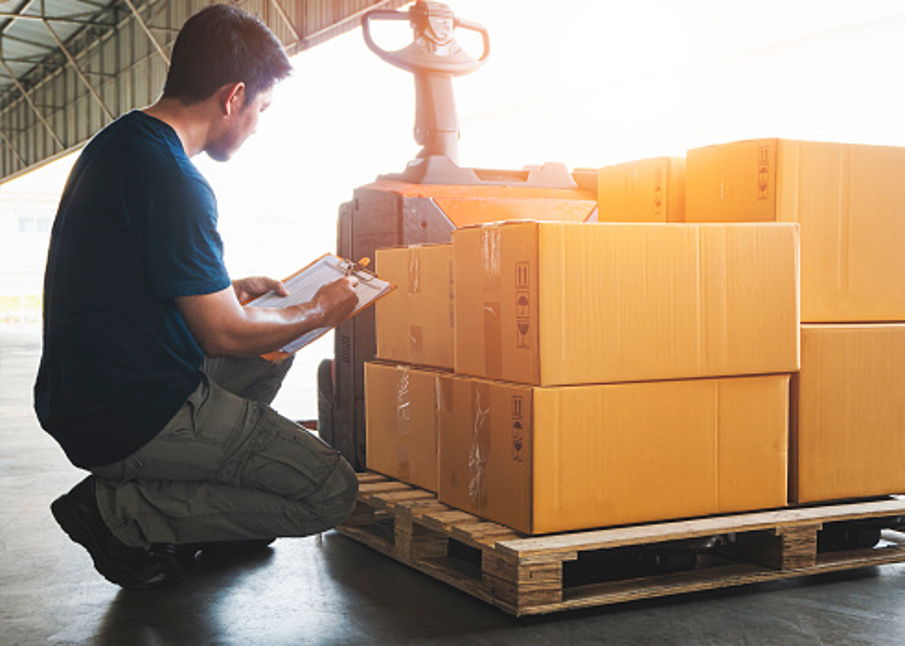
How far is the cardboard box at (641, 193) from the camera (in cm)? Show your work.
Opposite edges: (597, 189), (685, 189)
Actual size: about 29.5 cm
Size in pixels = 685 - 597 = 88 px
Focal length: about 980 px
Depth = focal length * actual size / size in pixels = 980 * 29.5 / 88 = 328.5 cm
